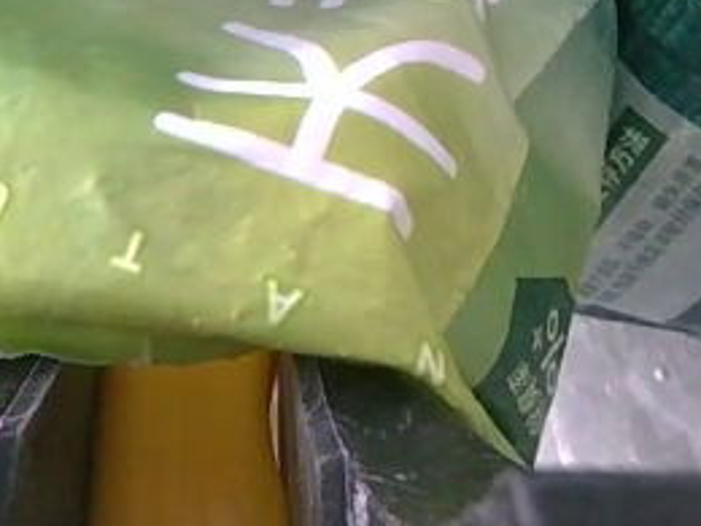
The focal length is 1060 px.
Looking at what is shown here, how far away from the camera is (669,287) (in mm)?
157

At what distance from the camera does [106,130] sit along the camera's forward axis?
100 millimetres

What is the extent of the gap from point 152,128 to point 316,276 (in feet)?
0.072

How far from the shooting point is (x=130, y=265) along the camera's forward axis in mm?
94

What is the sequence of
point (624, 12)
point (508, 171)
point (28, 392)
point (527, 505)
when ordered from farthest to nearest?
point (624, 12), point (508, 171), point (28, 392), point (527, 505)

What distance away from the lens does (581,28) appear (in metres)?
0.129

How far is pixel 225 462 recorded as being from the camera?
0.344 ft

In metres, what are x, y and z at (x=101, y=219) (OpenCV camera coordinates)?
(-0.023, -0.004, 0.095)

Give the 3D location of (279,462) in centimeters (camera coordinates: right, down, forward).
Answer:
(-0.7, 2.0, 10.8)

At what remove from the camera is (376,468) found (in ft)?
0.263

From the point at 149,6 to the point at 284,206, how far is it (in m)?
0.031

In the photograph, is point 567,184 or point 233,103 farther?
point 567,184

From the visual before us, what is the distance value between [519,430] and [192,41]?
2.32 inches

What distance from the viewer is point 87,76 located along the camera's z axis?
0.104 m

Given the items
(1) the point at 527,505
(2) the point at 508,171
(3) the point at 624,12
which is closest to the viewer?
(1) the point at 527,505

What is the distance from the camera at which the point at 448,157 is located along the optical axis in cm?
10.7

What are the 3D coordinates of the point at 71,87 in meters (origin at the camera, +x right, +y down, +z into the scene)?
(-0.028, -0.017, 0.103)

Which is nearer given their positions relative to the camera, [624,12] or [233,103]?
[233,103]

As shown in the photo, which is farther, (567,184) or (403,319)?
(567,184)

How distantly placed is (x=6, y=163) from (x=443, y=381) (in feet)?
0.150

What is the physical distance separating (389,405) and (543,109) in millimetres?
45

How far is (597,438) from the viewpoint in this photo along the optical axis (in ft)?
0.840
